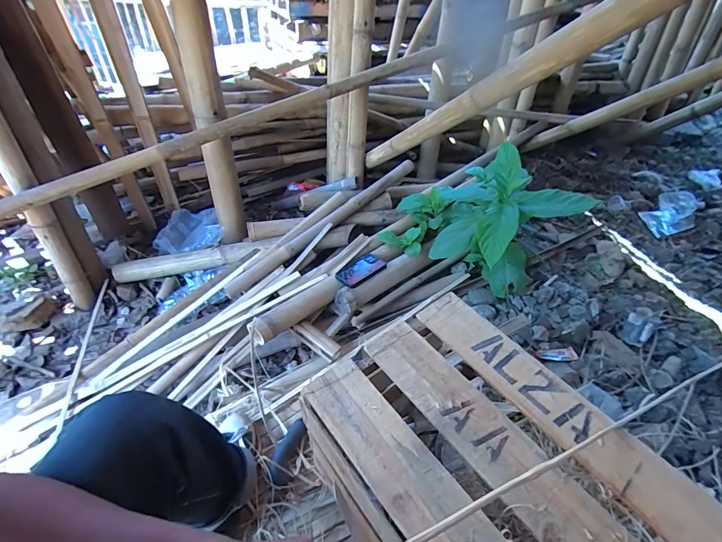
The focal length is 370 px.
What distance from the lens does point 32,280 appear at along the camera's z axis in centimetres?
128.5

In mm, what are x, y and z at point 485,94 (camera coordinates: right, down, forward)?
(291, -412, 854)

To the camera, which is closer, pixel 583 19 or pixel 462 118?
pixel 583 19

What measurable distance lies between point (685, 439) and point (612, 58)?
2.233 m

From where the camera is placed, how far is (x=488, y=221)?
1.080 metres

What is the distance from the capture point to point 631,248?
1489 mm

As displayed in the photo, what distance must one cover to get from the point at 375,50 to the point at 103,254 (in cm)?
193.7

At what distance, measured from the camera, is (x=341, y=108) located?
1.360 metres

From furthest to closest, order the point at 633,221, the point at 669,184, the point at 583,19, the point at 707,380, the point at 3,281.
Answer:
the point at 669,184, the point at 633,221, the point at 3,281, the point at 707,380, the point at 583,19

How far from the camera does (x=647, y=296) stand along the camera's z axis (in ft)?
4.270

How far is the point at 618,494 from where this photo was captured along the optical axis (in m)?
0.471

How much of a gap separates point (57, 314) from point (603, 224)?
6.796 feet

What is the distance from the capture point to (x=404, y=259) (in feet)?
3.961

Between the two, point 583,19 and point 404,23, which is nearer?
point 583,19

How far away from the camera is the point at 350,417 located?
542 mm

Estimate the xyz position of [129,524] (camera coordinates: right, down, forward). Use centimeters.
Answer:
(-19.6, 21.5, 30.9)

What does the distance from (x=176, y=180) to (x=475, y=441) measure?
1.509 m

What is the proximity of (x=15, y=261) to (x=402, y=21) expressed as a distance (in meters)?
2.473

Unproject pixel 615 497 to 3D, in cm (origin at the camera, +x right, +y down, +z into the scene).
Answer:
(32.7, 29.0, 46.9)

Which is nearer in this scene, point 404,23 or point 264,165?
point 264,165

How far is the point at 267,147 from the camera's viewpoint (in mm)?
1542

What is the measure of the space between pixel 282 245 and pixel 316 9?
6.048 feet

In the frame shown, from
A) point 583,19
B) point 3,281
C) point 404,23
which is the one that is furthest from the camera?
point 404,23
